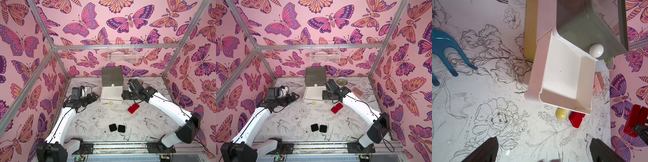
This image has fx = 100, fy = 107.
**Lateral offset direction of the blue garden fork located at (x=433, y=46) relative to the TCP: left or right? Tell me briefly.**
Left, judging by the image.

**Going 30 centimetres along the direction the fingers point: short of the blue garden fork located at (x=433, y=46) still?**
no

